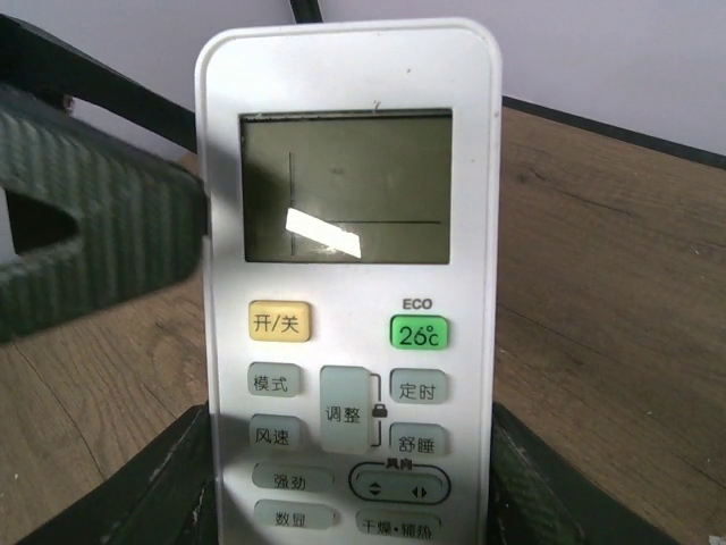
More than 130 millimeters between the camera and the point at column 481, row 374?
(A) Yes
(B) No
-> B
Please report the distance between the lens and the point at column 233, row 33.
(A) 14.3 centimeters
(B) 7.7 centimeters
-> B
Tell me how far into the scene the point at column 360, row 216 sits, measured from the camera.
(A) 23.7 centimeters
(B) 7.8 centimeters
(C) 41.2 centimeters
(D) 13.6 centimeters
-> B
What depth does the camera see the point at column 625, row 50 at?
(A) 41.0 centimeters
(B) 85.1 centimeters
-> A
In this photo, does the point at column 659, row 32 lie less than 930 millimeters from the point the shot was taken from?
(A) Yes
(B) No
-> A
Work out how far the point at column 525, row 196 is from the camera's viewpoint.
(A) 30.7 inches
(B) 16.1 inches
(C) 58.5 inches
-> B
